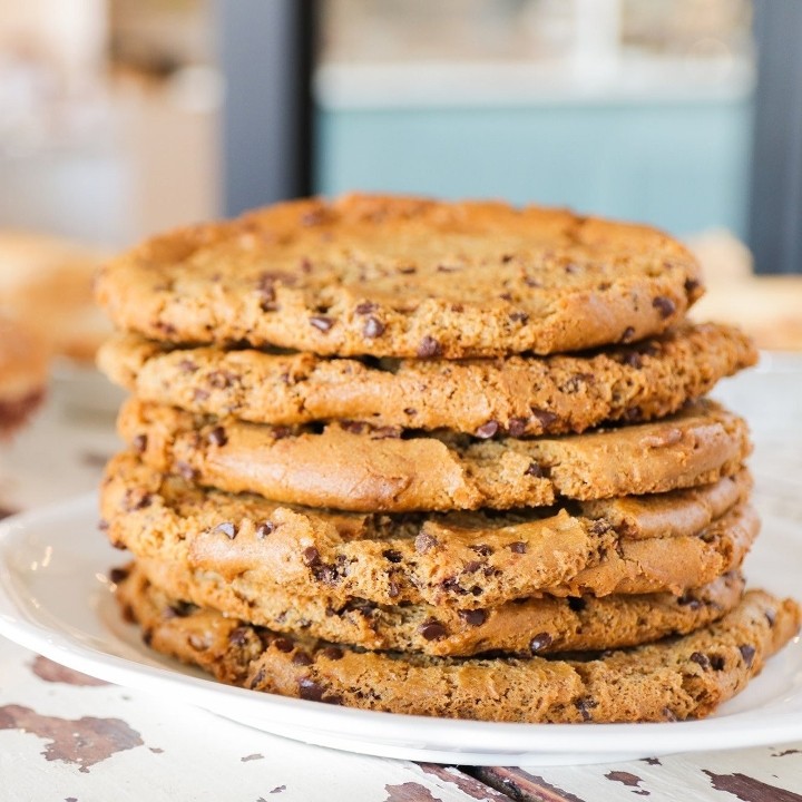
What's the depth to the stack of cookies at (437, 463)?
I'd say 297mm.

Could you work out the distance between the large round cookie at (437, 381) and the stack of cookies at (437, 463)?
They're about 14mm apart.

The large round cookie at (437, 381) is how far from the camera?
That's 299mm.

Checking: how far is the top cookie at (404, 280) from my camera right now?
About 324mm from the camera.

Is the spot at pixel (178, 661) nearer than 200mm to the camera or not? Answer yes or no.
no

